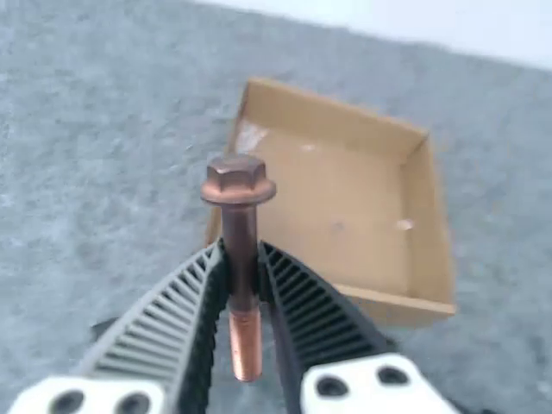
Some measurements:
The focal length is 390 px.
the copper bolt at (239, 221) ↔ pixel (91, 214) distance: 17 cm
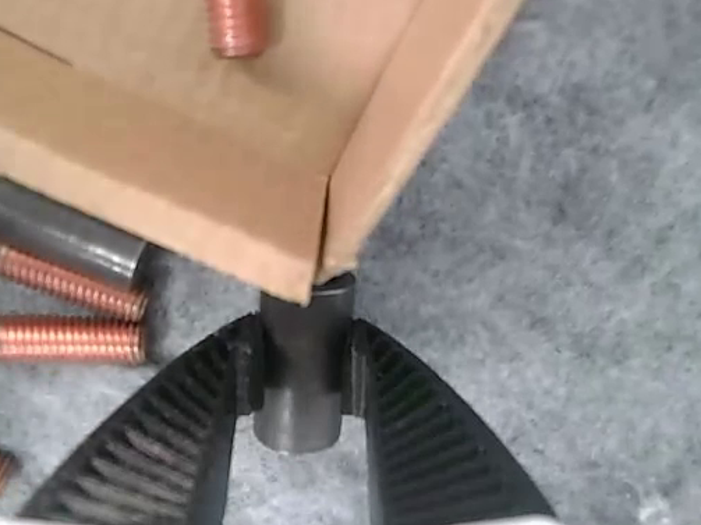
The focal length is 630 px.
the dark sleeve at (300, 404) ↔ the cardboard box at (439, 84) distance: 7 cm
